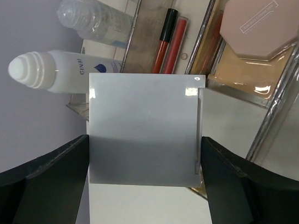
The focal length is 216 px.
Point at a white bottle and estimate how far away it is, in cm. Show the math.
Position in the image: (63, 71)
Edges: (60, 93), (66, 51)
Size in pixels = √((66 − 60)² + (93 − 51)²) = 42 px
True size ≈ 4.2 cm
Distance = focal length × true size ÷ size in pixels = 216 × 4.2 ÷ 42 = 21.6 cm
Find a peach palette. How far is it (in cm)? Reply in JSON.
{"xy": [244, 82], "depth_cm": 21.8}
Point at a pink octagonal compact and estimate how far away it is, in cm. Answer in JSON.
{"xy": [263, 16], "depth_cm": 17.8}
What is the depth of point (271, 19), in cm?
17.5
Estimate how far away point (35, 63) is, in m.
0.186
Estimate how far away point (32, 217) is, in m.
0.076
